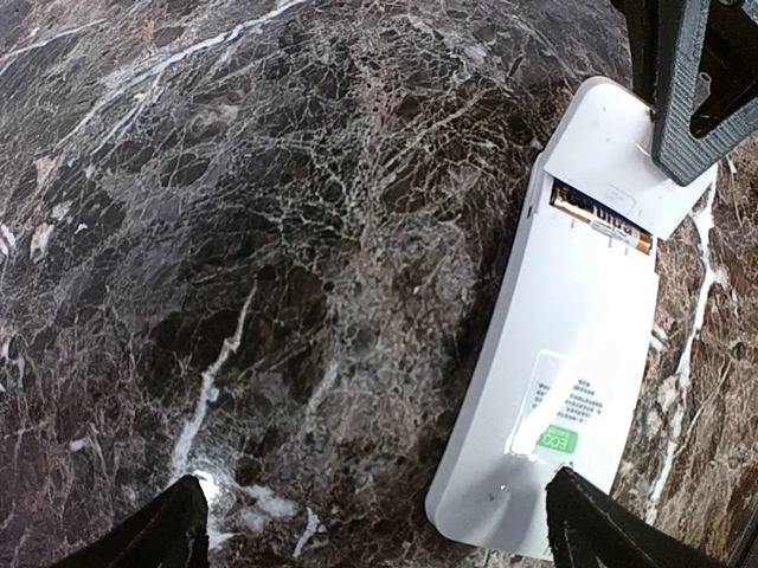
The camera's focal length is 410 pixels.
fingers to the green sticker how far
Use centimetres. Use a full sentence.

From the end effector fingertips to the green sticker it is 5.4cm.

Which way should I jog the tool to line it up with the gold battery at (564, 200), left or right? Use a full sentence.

To line up with the gold battery, the gripper must shift right.

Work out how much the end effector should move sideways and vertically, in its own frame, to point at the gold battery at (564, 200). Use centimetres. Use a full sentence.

The in-plane displacement from the gripper axis to the gold battery at (564, 200) amounts to 6.3cm right and 6.3cm up.

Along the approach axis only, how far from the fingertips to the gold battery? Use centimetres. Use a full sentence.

Along the gripper's pointing direction, the gold battery lies ahead of the fingertips by 6.3cm.

